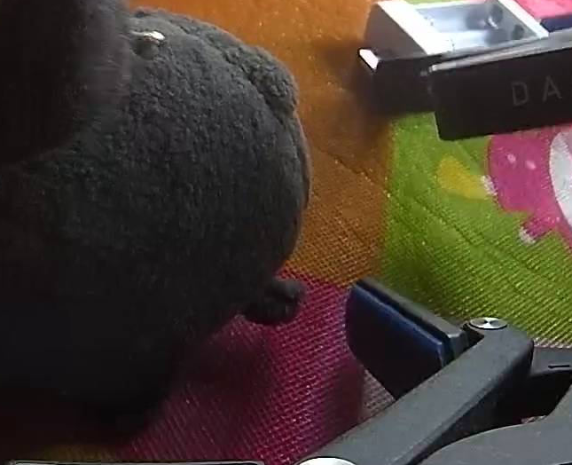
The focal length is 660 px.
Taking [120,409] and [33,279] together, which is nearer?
[33,279]

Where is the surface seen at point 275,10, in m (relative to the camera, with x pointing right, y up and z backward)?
(-0.003, 0.091, -0.264)

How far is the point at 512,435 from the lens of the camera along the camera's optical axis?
0.07 metres

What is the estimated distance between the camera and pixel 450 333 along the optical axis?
0.11 metres

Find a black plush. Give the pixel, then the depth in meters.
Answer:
(104,176), 0.105 meters

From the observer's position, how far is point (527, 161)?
0.23 m

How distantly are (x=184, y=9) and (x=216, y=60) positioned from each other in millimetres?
141

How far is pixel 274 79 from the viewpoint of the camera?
131 millimetres

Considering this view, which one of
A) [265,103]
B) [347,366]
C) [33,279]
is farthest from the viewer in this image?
[347,366]

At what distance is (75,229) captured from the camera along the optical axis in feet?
0.34

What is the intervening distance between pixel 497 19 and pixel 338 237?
0.14 meters

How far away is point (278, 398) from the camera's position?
0.504 ft

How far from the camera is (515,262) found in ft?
0.65

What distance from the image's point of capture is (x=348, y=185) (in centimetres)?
20.5

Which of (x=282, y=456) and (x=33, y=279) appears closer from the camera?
(x=33, y=279)

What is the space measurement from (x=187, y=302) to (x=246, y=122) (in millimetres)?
35

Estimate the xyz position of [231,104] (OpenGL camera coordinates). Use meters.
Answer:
(-0.010, 0.024, -0.120)

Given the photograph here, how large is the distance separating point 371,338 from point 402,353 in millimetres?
13
